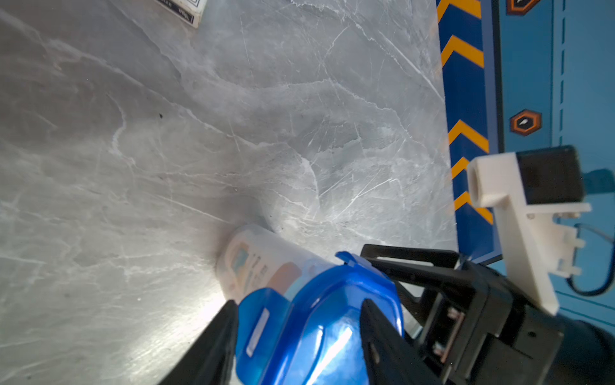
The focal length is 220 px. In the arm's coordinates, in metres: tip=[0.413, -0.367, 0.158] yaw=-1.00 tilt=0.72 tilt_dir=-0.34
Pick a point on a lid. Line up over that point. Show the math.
Lid: at (315, 326)
Going straight down, the gripper lands at: (300, 311)
Gap right in the picture ≈ 0.003 m
Gap up in the picture ≈ -0.004 m
Picture right, in the arm's axes = (cos(yaw), sin(yaw)) = (cos(-1.00), sin(-1.00)) = (0.540, -0.841)
Picture up, in the arm's axes = (-sin(yaw), cos(yaw)) = (0.841, 0.540)
Move = gap right × picture right + gap up × picture up = 0.003 × (0.540, -0.841) + (-0.004) × (0.841, 0.540) = (-0.002, -0.005) m
Target = tip + move = (0.413, -0.367) + (-0.002, -0.005) = (0.411, -0.372) m
Distance to move = √((-0.002)² + (-0.005)²) = 0.005 m
Lined up to begin with (within 0.02 m)? 0.005 < 0.02, so yes
